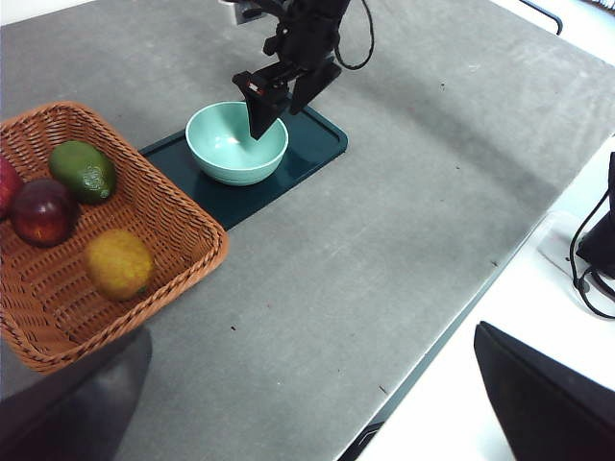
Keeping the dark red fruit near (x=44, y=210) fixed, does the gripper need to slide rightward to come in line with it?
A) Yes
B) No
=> B)
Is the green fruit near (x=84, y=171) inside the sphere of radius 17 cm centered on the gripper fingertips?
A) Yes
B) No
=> B)
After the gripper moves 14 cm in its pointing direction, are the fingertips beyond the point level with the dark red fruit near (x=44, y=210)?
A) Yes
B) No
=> B)
